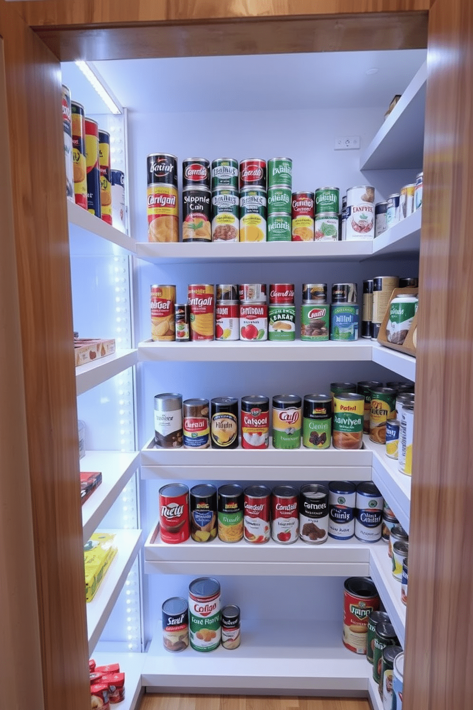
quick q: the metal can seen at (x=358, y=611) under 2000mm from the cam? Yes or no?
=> yes
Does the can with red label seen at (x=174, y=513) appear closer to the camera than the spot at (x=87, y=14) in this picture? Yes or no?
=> no
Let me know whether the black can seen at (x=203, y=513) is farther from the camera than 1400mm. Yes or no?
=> no
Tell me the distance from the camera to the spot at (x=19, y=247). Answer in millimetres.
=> 498mm
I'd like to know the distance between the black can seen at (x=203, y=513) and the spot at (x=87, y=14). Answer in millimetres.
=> 752mm
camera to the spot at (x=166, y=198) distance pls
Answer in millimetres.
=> 877mm
